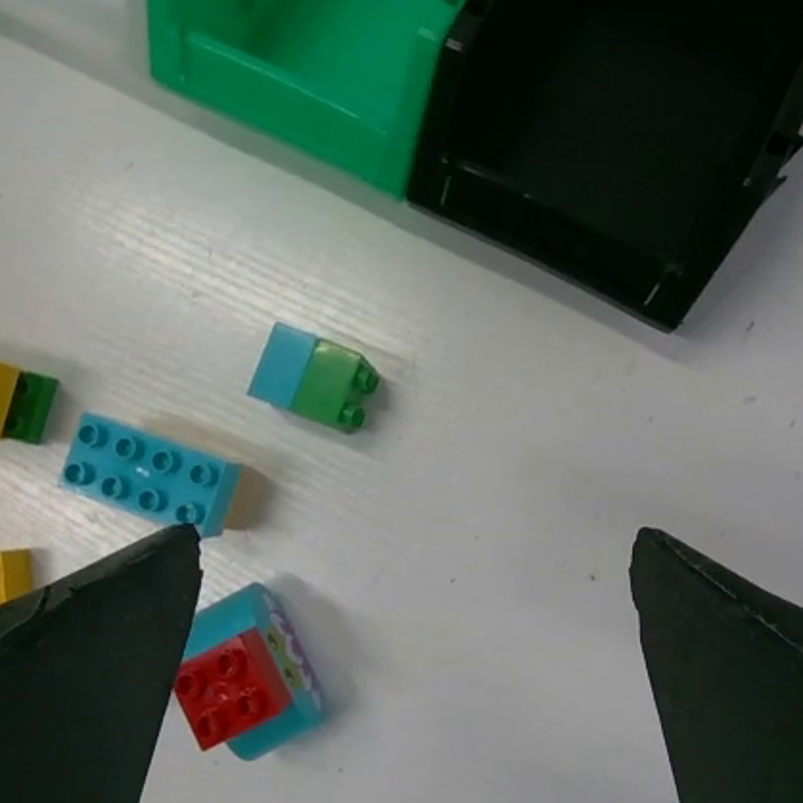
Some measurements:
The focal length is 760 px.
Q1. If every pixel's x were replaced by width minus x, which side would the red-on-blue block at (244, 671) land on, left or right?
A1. Right.

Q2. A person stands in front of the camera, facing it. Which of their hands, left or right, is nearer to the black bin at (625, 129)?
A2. Left.

